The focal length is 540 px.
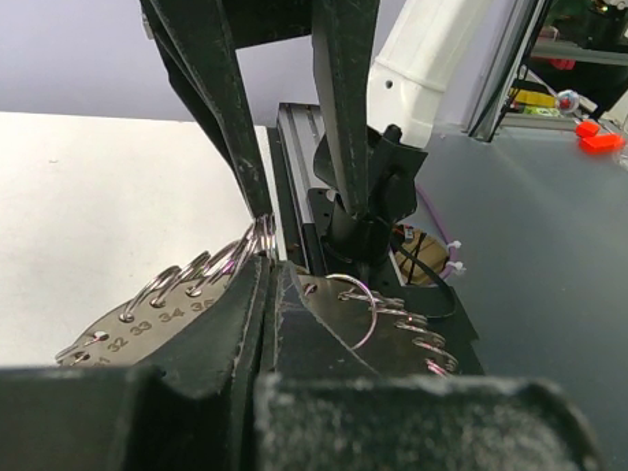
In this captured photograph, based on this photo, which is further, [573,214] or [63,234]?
[573,214]

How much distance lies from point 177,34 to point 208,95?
1.9 centimetres

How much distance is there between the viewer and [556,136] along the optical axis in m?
0.844

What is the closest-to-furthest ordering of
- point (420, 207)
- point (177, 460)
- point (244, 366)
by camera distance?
point (177, 460)
point (244, 366)
point (420, 207)

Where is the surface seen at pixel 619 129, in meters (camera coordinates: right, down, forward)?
(0.485, -0.169, 0.864)

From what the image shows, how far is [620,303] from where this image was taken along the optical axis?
0.562 m

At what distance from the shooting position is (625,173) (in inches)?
30.77

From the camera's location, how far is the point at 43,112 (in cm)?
70.5

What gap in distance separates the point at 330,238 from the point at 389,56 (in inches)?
7.23

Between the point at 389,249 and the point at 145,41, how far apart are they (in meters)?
0.408

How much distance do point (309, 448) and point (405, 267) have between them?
20.77 inches

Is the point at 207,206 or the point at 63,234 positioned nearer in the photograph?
the point at 63,234

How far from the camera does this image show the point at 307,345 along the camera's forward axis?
0.286ft

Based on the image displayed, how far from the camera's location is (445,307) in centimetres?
51.0

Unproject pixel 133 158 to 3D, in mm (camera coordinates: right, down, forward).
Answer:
(-212, -91, 619)

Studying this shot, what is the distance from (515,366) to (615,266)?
0.223 m

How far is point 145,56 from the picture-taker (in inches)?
26.80

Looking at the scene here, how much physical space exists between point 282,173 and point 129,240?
21.1 centimetres

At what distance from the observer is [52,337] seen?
0.415 m

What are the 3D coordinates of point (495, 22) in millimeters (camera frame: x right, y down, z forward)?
(242, -283, 710)

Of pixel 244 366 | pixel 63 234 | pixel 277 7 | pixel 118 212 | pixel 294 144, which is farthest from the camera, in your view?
pixel 294 144

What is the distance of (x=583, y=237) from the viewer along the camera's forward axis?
2.110 ft

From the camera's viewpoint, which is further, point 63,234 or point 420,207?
point 420,207
